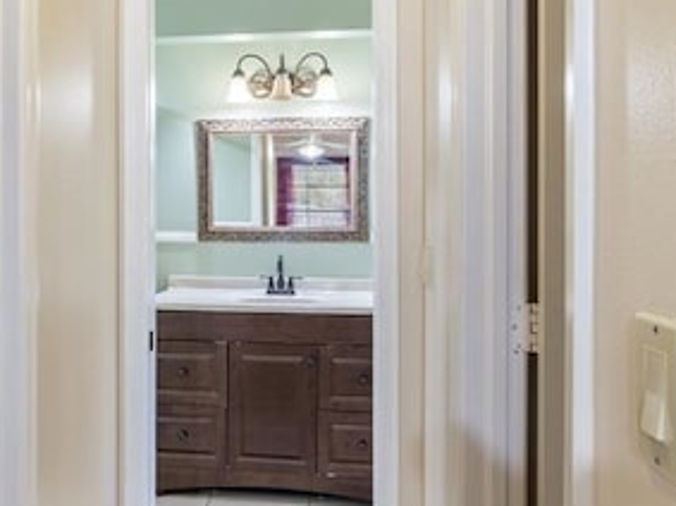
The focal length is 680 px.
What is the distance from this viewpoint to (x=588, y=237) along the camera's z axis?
0.73 metres

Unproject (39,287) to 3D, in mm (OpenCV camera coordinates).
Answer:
(-680, 78, 1472)

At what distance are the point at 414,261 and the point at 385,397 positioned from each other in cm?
41

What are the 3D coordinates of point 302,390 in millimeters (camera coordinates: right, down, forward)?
(-175, 599, 3013)

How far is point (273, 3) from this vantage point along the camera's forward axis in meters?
3.15

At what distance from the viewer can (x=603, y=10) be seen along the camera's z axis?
696 mm

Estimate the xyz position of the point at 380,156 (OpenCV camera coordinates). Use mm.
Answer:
(114, -287, 2025)

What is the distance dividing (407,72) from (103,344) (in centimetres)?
120

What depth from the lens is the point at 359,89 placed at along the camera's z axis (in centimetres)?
347

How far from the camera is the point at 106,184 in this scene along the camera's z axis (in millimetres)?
1944

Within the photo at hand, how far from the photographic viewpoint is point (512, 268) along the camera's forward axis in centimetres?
145

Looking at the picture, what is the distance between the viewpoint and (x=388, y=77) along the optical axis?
79.4 inches

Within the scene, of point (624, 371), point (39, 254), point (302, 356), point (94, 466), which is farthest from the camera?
point (302, 356)

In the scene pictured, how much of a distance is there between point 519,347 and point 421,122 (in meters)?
0.81

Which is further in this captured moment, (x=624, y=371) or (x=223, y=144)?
(x=223, y=144)

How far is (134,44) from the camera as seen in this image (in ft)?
6.62

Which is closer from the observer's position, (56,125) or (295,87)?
(56,125)

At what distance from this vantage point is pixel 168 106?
3.49 metres

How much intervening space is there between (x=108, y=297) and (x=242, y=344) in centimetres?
112

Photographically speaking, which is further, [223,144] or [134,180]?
[223,144]

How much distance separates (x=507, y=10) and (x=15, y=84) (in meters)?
1.05

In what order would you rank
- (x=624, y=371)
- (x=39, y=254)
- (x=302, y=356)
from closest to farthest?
(x=624, y=371), (x=39, y=254), (x=302, y=356)

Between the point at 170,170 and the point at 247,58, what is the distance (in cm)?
71
